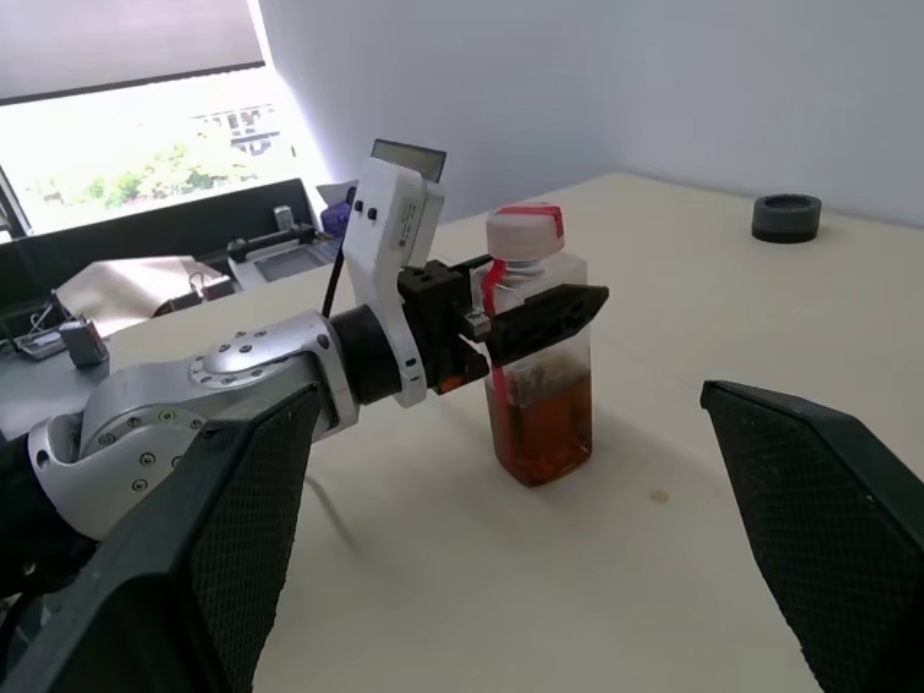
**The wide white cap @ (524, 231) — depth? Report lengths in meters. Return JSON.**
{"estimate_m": 0.258}

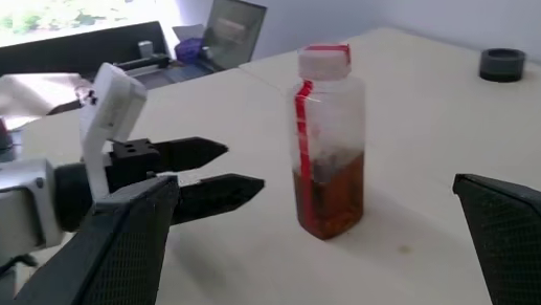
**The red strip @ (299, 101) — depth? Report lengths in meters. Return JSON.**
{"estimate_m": 0.297}

